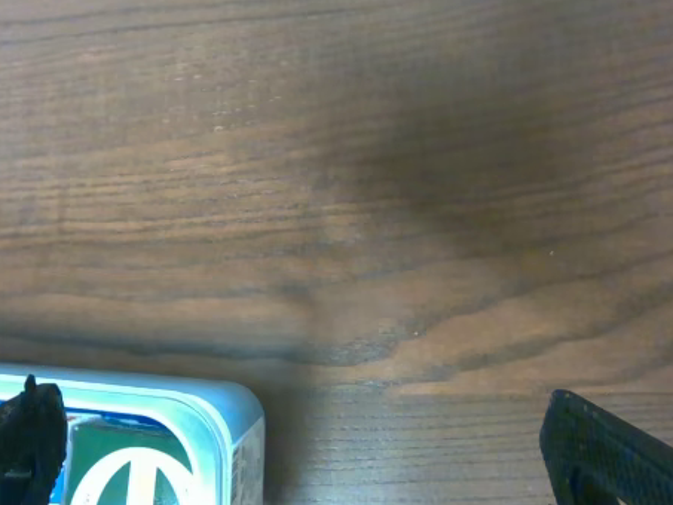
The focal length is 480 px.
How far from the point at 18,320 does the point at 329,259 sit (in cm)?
16.9

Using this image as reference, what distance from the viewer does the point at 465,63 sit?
0.241 metres

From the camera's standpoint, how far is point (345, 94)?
0.244 m

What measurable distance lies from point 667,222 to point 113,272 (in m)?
0.264

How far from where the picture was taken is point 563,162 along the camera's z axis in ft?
0.753

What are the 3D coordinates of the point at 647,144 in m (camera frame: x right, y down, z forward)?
(0.140, -0.049, 0.227)

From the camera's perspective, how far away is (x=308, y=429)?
223 millimetres

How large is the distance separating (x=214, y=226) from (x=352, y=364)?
0.316 ft

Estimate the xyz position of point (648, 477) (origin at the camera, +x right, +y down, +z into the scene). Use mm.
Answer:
(44, 32, 71)

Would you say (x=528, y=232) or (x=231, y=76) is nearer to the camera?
(x=528, y=232)

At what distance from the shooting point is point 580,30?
23.7 centimetres

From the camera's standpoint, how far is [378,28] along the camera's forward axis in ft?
0.812

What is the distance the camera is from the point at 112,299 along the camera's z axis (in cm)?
24.0

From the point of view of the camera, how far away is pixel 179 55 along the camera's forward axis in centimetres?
25.6

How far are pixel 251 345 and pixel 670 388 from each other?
0.601ft

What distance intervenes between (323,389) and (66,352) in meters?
0.134

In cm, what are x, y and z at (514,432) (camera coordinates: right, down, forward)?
(7.7, 7.9, 21.5)

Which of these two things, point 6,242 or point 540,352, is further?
point 6,242

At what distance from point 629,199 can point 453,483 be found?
0.488 ft

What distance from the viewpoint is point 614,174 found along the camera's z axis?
22.7cm
